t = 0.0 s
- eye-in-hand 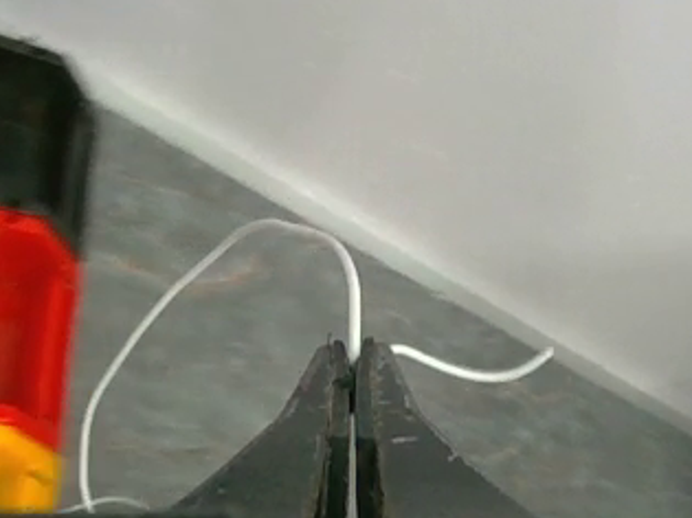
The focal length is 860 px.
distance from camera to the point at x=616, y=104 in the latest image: 598mm
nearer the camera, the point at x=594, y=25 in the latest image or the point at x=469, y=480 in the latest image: the point at x=469, y=480 in the latest image
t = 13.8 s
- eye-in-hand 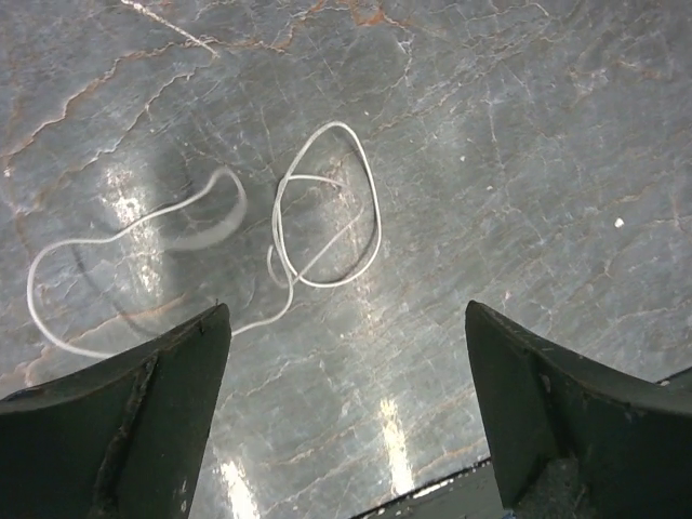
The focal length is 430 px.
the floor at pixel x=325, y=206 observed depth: 223mm
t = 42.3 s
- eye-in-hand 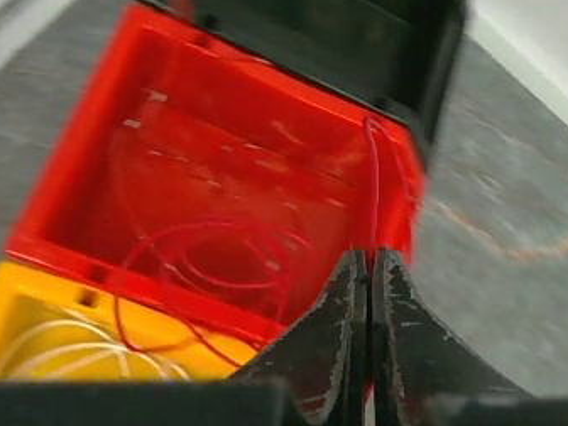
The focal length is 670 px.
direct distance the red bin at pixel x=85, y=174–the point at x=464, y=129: 241mm
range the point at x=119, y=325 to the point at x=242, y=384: 250mm
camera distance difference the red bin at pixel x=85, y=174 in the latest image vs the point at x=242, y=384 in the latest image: 272mm
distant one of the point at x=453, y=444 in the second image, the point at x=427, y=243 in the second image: the point at x=453, y=444 in the second image
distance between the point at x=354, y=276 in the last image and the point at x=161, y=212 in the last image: 243mm
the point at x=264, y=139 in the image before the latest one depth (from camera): 205mm
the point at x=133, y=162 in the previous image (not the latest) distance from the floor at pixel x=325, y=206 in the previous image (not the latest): 92mm
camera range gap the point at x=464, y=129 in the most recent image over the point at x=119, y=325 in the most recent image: 152mm
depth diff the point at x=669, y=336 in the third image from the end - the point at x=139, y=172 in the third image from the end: 168mm
